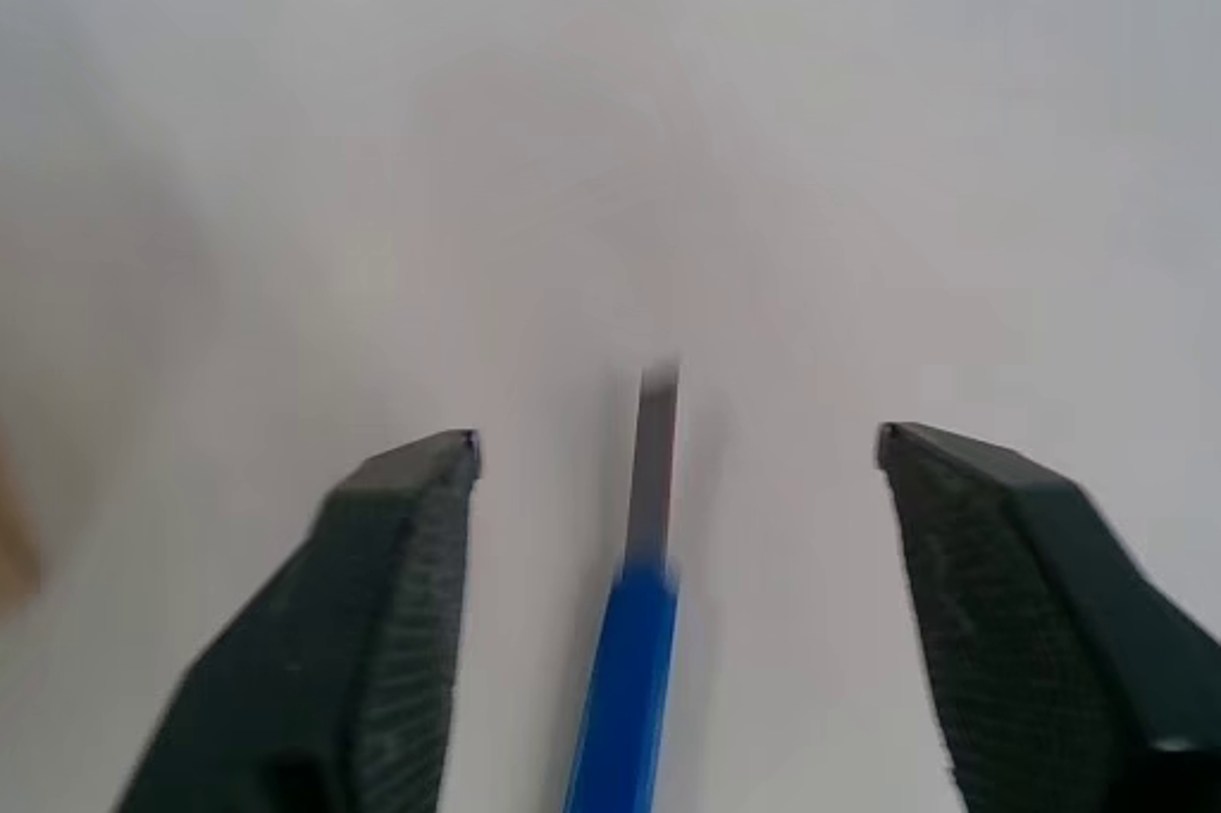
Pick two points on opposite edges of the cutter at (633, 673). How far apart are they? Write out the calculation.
Actual size ≈ 1.3 cm
Opposite edges: (593, 668), (668, 679)
Size in pixels = √((668 - 593)² + (679 - 668)²) = 76 px
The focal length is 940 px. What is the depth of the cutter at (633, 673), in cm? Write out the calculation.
Distance from the camera = focal length · actual size / size in pixels = 940 · 1.3 / 76 = 16.1 cm
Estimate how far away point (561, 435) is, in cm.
19.3
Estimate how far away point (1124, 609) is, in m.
0.064
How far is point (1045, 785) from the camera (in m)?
0.066
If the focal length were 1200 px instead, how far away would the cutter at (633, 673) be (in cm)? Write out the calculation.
Distance from the camera = focal length · actual size / size in pixels = 1200 · 1.3 / 76 = 20.5 cm
